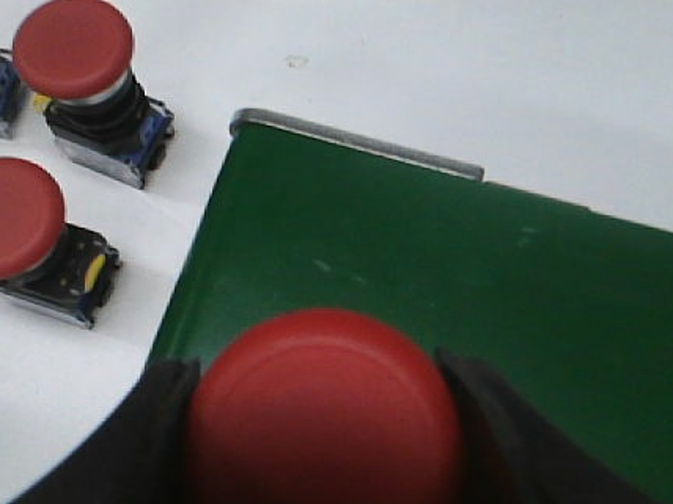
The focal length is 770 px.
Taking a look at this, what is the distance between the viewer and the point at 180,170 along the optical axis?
1.001 feet

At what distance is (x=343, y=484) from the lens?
0.329 feet

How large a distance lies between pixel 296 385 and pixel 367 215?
0.427 feet

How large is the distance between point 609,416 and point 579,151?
134mm

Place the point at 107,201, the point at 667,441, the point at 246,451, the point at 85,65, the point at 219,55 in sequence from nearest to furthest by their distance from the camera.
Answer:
the point at 246,451
the point at 667,441
the point at 85,65
the point at 107,201
the point at 219,55

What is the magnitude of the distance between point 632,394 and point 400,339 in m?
0.13

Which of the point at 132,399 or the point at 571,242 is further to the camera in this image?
the point at 571,242

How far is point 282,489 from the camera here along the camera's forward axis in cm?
10.0

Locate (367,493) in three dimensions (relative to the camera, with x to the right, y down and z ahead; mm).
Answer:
(4, 31, 100)

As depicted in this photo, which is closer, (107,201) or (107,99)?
(107,99)

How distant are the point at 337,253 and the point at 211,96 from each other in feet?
0.41

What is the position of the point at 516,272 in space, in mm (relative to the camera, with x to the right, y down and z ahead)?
(52, 6, 225)

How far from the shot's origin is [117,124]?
0.875ft

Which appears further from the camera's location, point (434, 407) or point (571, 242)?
point (571, 242)

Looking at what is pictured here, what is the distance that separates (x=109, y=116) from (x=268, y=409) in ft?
0.61

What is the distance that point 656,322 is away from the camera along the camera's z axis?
0.22 metres

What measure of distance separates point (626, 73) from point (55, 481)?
1.001ft

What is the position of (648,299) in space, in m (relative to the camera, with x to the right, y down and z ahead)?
(0.089, 0.013, 0.224)

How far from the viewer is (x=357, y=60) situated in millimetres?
326

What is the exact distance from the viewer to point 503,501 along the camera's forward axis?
3.59 inches

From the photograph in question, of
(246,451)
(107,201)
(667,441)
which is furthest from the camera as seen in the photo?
(107,201)

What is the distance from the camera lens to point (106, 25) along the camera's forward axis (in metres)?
0.24

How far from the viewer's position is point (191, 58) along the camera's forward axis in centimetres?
32.3
